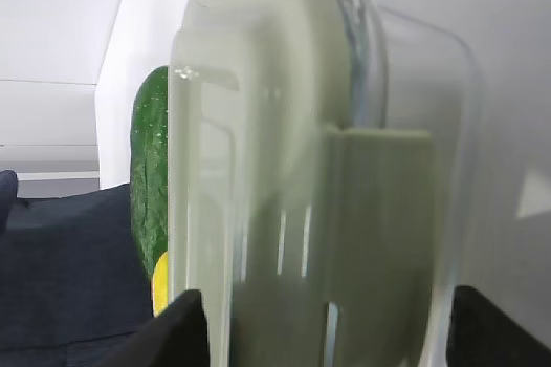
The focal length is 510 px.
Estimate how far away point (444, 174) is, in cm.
14.2
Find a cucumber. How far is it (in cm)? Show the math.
Position in the image: (151, 105)
Opposite edges: (148, 275), (149, 74)
Span in the image = √((149 - 148)² + (275 - 74)²) = 201 px
True span ≈ 14.2 cm
Distance from the camera = focal length × true span / span in the image = 510 × 14.2 / 201 = 36.0 cm
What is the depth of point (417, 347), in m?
0.113
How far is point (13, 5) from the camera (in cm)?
64.7
